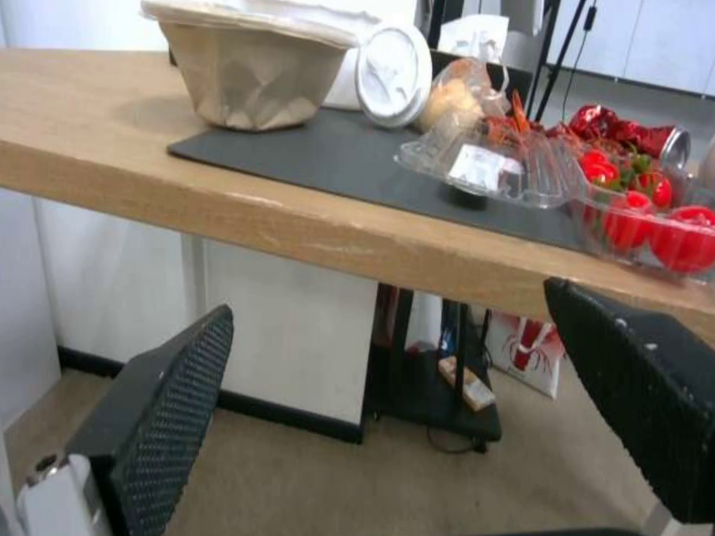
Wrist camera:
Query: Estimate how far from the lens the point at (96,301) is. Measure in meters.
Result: 1.011
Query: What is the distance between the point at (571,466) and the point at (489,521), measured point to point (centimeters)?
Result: 36.9
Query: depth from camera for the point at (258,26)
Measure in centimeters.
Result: 24.7
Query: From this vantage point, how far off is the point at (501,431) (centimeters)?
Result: 108.2
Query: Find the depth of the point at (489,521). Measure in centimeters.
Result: 94.2
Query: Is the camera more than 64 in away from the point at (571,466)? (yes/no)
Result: No.
